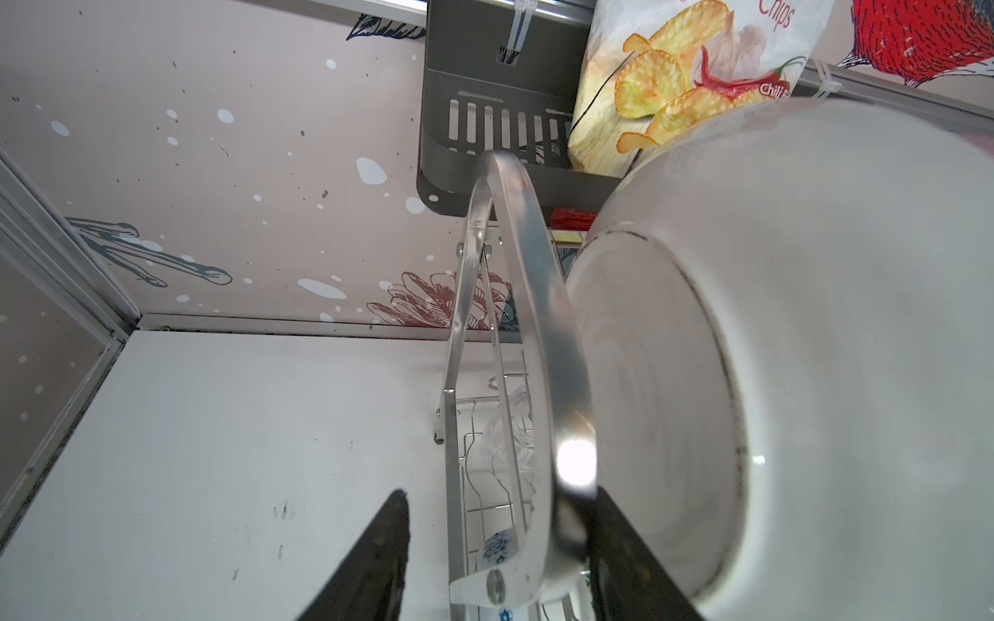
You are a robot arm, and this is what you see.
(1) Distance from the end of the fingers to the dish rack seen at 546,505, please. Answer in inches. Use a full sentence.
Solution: The straight-line distance between the gripper tips and the dish rack seen at 546,505 is 0.6 in.
